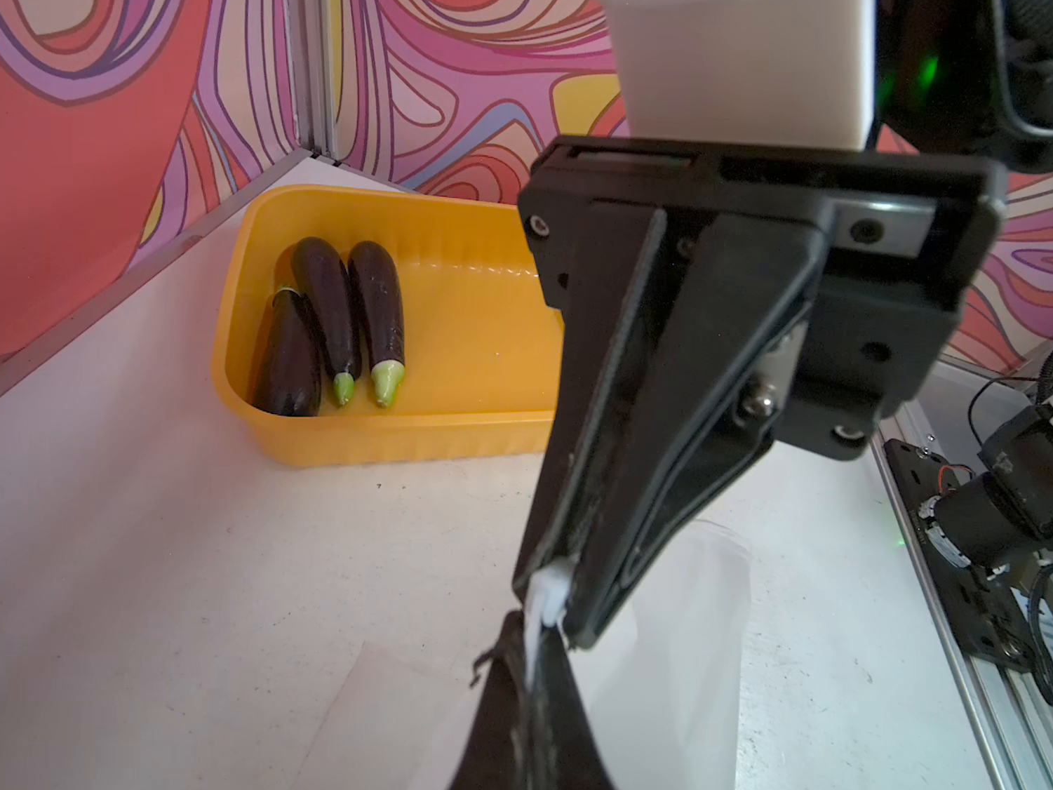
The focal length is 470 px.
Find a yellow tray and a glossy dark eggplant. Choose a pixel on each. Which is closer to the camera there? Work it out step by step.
Yellow tray: pixel (482, 326), depth ~ 45.6 cm
Glossy dark eggplant: pixel (290, 367), depth ~ 33.6 cm
Compare the depths: 33.6 < 45.6
Answer: glossy dark eggplant
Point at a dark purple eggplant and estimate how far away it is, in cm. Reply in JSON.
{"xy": [374, 280], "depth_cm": 40.5}
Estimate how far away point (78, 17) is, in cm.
32.8
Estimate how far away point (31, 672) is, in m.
0.229
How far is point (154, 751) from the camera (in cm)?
22.2
